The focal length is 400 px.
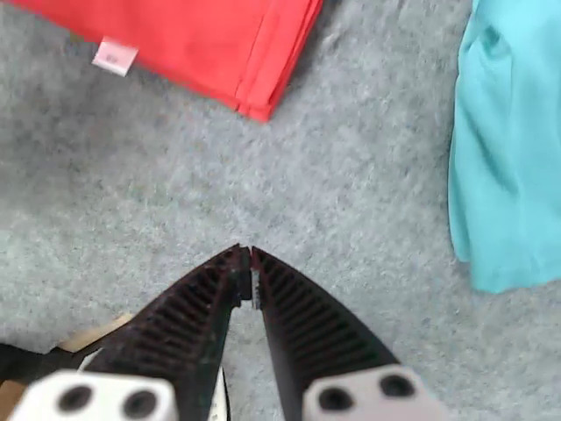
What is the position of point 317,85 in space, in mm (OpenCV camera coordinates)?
(23, -64, 214)

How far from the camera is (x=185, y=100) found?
0.22 meters

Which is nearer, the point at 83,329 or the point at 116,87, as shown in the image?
the point at 116,87

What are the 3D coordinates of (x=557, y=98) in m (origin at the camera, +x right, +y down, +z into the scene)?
(0.127, -0.048, 0.179)

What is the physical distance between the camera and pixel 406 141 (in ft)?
0.74

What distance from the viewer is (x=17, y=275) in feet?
0.83

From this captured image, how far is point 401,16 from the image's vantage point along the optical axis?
0.665 ft

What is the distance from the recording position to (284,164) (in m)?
0.23

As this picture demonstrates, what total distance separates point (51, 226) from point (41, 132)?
0.189 feet

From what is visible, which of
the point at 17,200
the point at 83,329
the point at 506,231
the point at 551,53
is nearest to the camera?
the point at 551,53

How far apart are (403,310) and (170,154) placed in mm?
182

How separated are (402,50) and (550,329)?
22.0 cm

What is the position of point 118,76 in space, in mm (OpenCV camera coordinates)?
(-84, -68, 213)

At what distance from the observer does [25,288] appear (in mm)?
256

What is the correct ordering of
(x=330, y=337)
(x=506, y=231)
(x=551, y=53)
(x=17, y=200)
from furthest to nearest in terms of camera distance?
(x=17, y=200) → (x=506, y=231) → (x=551, y=53) → (x=330, y=337)

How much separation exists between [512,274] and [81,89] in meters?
0.25

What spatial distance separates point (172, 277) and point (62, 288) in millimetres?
71

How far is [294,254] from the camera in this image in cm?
25.2

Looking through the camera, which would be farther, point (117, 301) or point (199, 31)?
point (117, 301)

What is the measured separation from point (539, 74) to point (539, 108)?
15mm

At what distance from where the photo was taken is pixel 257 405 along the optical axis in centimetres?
29.5

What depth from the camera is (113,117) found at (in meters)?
0.22
